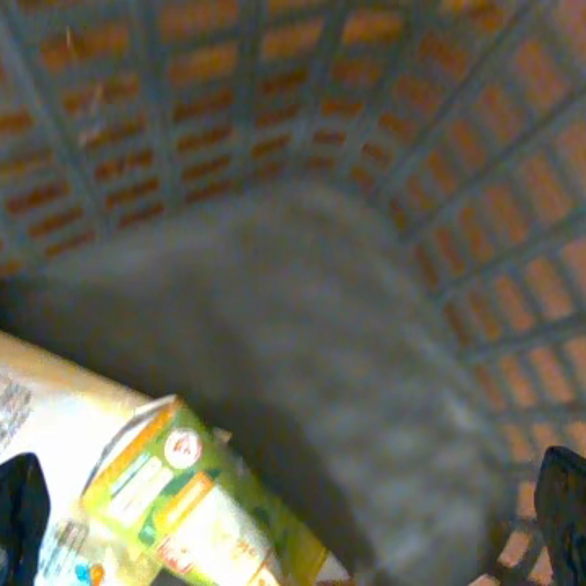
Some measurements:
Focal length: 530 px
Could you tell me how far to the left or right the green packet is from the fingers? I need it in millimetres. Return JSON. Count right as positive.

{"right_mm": -41}

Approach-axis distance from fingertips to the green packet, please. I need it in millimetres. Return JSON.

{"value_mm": 75}

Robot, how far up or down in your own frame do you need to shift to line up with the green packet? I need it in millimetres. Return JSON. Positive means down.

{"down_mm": 92}

